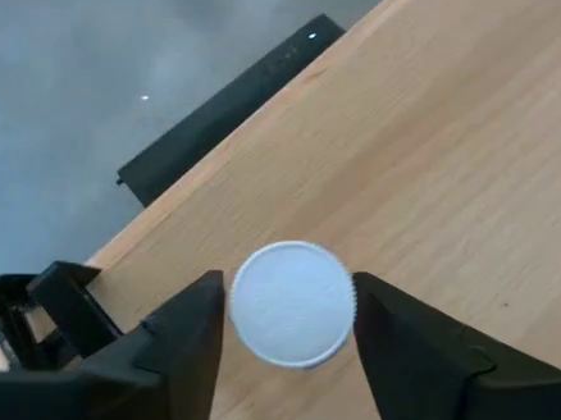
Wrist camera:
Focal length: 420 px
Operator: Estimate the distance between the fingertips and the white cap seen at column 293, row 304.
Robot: About 2.6 centimeters straight-line.
